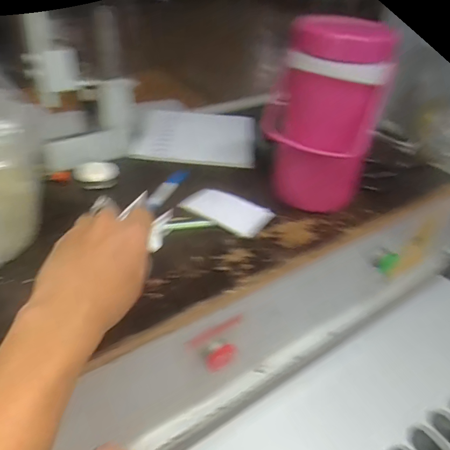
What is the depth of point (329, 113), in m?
0.49
